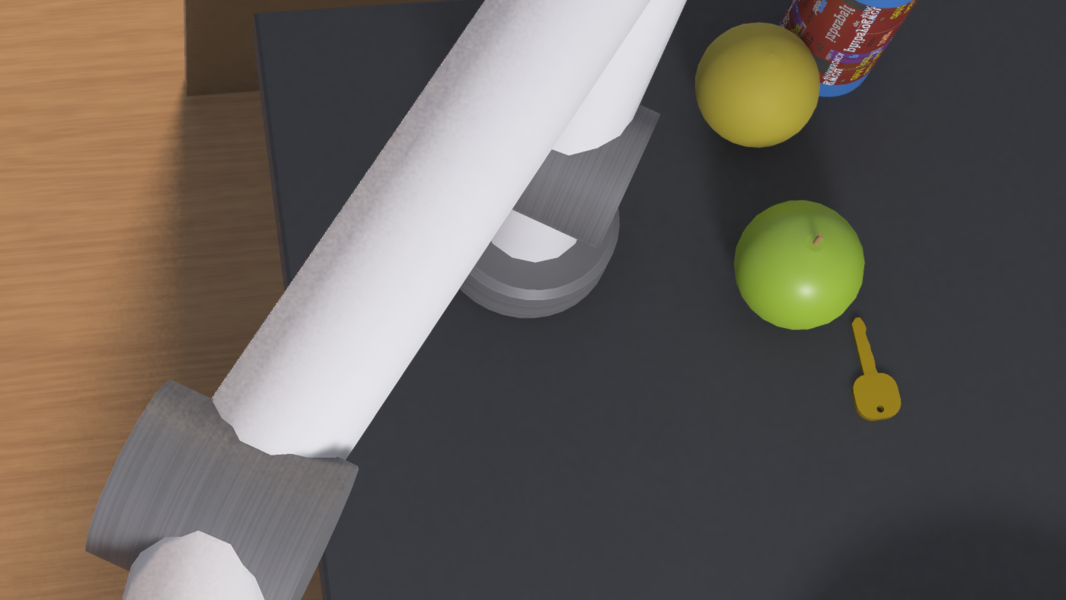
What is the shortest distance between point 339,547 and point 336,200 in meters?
0.186

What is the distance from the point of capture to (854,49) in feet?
3.655

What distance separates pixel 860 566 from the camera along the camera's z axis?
1075 mm

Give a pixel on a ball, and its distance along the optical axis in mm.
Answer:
(757,84), 1092 mm

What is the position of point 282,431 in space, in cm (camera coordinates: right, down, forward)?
(-9.0, 4.7, 75.7)

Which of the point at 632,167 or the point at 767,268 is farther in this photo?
the point at 767,268

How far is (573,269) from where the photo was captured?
107.1 cm

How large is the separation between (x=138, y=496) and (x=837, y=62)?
20.87 inches

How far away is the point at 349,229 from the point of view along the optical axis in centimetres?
78.1

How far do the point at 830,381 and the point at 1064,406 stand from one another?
129 mm

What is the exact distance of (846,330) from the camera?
3.674ft

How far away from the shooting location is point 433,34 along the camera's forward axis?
45.07 inches

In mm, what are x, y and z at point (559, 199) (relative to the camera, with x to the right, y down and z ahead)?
(12, -47, 977)

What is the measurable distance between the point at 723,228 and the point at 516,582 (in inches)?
8.94

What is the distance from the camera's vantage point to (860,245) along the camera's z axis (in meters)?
1.084

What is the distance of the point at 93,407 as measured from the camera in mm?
1808

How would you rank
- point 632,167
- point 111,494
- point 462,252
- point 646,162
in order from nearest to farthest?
point 111,494 < point 462,252 < point 632,167 < point 646,162

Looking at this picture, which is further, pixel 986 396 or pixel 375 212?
pixel 986 396
